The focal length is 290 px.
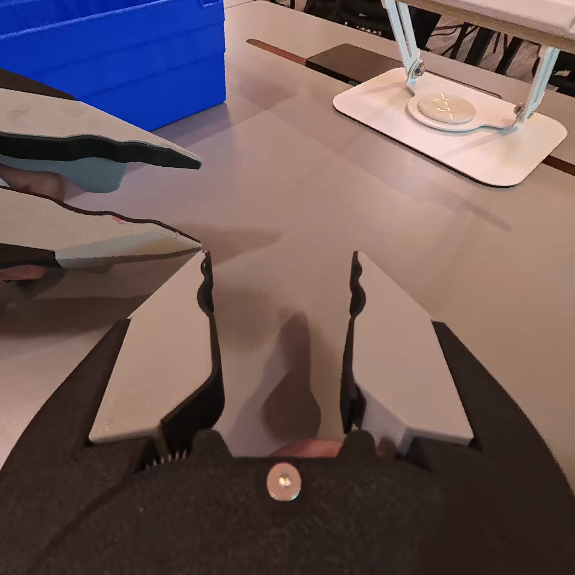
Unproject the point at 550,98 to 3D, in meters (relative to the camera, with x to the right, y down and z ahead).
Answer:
(0.333, -0.242, 0.373)

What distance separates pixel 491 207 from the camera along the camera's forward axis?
0.26 meters

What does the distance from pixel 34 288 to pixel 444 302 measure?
0.944ft

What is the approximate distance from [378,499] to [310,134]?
339 millimetres

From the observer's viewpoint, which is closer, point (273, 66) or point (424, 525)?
point (424, 525)

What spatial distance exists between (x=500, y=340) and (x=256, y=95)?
37.3 cm

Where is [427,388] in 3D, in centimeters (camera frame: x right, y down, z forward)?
(3.3, 2.4, 7.1)

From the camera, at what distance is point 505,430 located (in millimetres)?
63

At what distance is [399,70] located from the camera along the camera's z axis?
0.40 meters

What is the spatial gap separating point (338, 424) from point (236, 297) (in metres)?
0.10

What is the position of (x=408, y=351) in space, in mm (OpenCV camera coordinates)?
(33, 17, 81)

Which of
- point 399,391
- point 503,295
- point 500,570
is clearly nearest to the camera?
point 500,570

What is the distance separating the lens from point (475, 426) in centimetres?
6.4

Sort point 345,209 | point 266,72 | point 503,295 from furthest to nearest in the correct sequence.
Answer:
point 266,72 → point 345,209 → point 503,295

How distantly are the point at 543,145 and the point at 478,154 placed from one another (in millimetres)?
78

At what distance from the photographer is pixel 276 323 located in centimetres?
19.4

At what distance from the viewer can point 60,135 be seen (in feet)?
0.45

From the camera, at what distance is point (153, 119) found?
12.05 inches

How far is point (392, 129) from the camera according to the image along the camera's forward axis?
1.052 feet

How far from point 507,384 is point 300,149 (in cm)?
26.6

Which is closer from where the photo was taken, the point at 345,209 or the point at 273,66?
the point at 345,209

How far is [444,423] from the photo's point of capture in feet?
0.21
